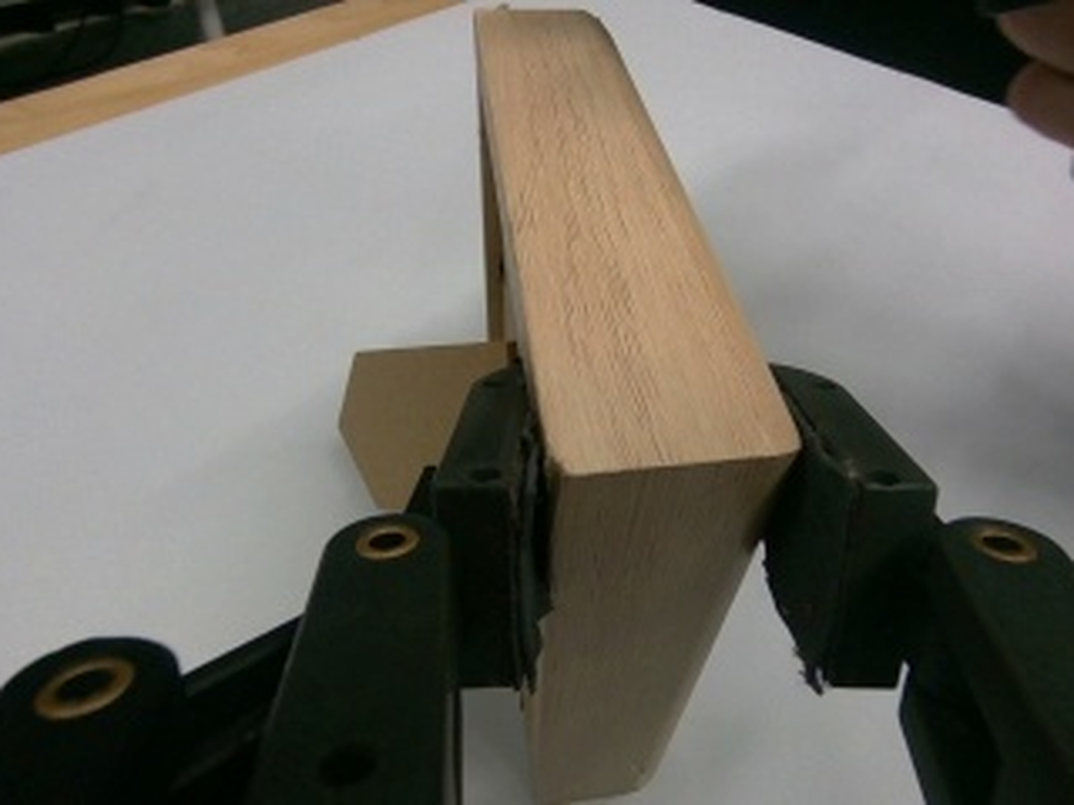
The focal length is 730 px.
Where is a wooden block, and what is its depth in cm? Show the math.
Pixel: (666, 420)
Edges: (538, 405), (772, 387)
Size in the image = √((772 - 538)² + (405 - 387)²) = 235 px
Real size ≈ 2.3 cm
Depth = focal length × real size / size in the image = 730 × 2.3 / 235 = 7.1 cm
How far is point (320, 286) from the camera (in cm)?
26.8
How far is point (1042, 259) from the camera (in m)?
0.317
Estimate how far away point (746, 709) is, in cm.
17.5
